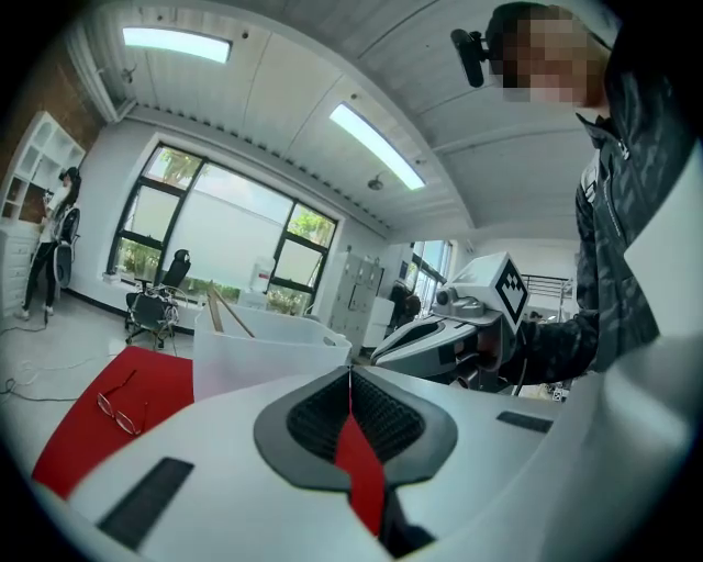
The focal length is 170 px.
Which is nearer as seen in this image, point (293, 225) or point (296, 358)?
point (296, 358)

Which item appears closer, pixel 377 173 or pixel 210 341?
pixel 210 341

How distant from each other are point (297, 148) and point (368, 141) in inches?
50.79

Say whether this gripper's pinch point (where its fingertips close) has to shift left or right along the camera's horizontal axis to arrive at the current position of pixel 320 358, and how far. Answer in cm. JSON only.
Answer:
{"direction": "left", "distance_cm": 7.7}

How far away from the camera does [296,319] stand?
1.843 ft

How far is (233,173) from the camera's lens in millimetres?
2131

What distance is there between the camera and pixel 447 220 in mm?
2641

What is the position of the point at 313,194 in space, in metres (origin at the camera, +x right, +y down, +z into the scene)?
(-0.644, -1.534, 2.703)

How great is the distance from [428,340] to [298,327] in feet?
1.663

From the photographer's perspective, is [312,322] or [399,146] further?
[399,146]

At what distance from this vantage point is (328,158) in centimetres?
205.7

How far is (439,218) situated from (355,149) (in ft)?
6.363

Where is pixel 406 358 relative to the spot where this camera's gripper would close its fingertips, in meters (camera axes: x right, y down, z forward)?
(0.042, 0.015, 0.026)

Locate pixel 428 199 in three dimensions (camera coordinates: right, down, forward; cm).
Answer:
(125.3, -131.6, 234.9)

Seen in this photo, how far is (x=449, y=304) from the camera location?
0.183m

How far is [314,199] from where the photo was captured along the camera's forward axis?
2735mm

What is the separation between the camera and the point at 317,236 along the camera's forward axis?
3.216m

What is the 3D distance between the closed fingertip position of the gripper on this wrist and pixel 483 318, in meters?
0.126

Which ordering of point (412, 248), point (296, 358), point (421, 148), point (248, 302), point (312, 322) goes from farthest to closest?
1. point (412, 248)
2. point (248, 302)
3. point (421, 148)
4. point (312, 322)
5. point (296, 358)

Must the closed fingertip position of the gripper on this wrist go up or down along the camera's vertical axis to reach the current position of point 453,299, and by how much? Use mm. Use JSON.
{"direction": "up", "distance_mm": 32}

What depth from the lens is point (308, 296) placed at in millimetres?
3294

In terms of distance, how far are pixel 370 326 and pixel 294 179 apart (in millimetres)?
2983

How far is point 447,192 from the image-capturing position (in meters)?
2.050

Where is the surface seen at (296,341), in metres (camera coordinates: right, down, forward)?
(-0.194, 0.217, 0.562)

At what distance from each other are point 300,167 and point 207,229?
1.795 m

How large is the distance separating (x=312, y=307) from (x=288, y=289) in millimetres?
602

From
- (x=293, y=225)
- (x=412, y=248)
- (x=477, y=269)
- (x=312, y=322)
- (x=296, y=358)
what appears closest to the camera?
(x=477, y=269)
